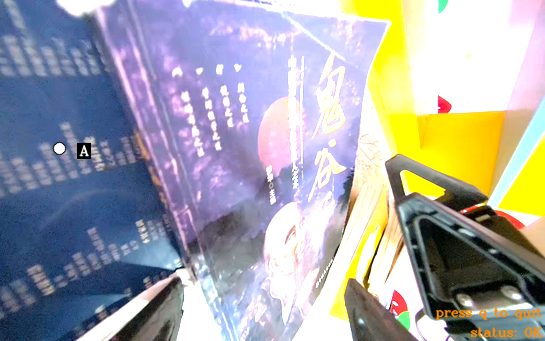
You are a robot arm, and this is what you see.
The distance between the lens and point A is 0.06 metres.
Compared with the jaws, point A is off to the left.
